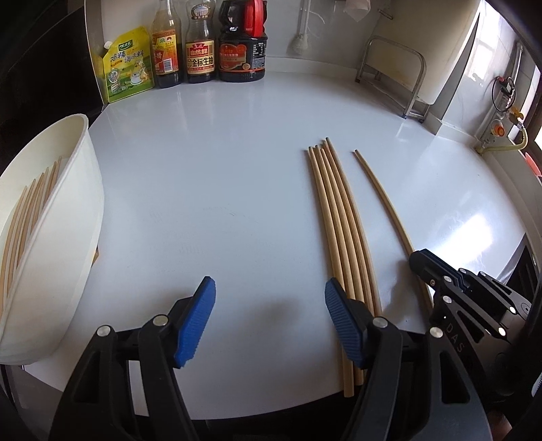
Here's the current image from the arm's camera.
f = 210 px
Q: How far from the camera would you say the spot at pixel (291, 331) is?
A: 12.3cm
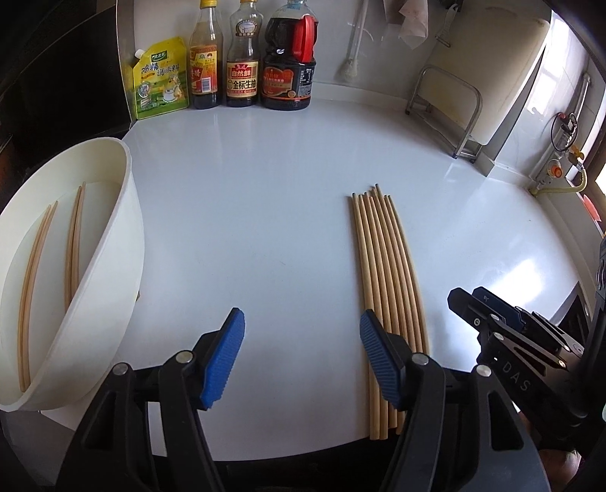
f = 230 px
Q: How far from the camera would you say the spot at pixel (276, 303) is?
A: 17.4cm
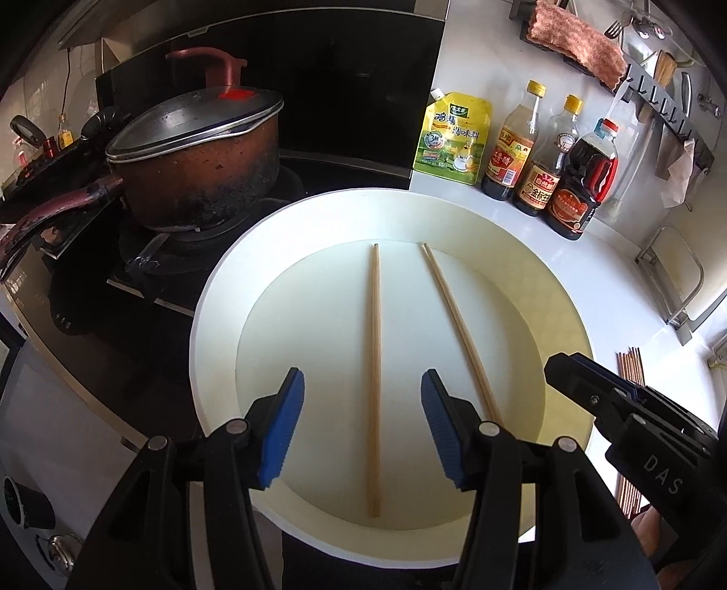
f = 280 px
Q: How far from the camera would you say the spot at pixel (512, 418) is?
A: 18.4cm
